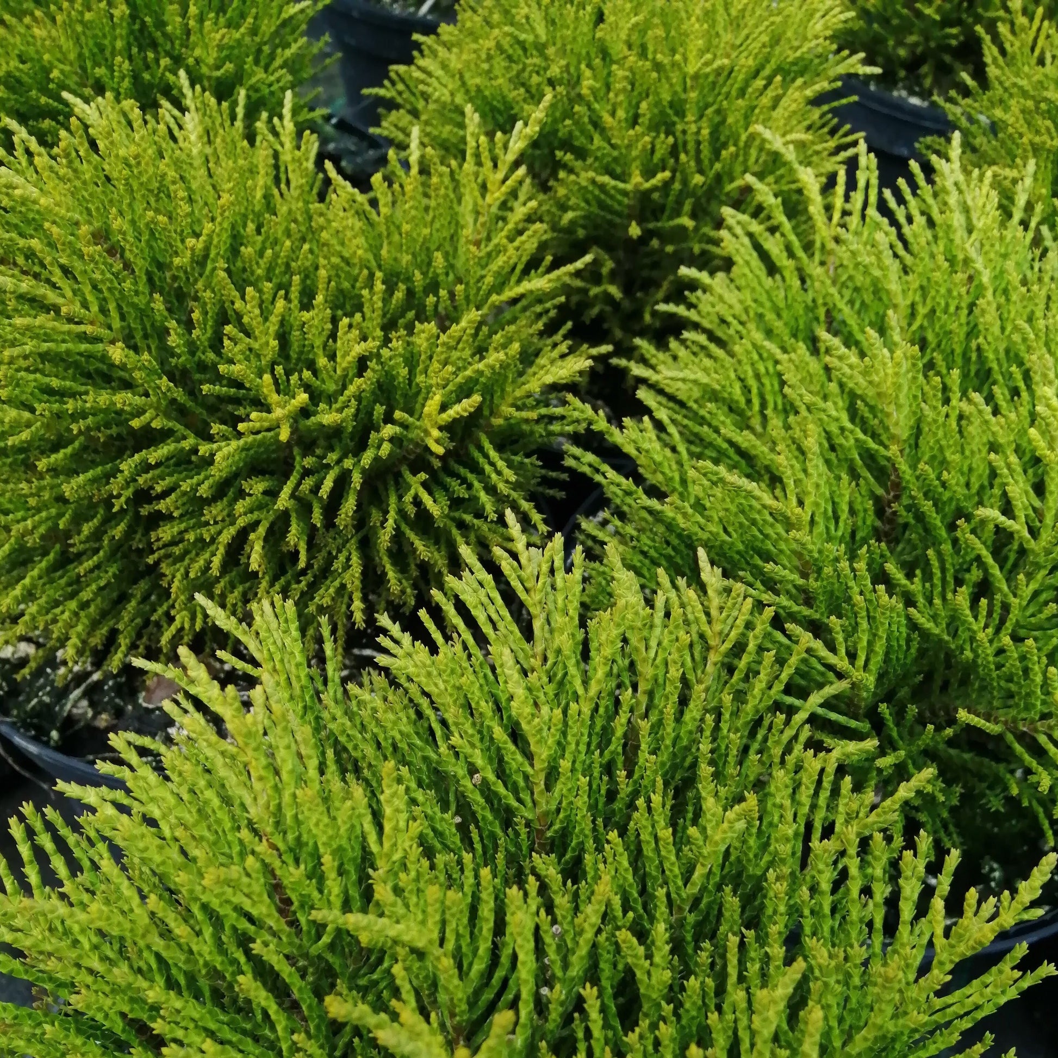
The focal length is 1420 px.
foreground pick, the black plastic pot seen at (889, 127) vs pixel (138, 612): Pixel (138, 612)
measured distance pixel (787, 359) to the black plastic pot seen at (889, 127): 20.8 in
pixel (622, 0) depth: 37.6 in
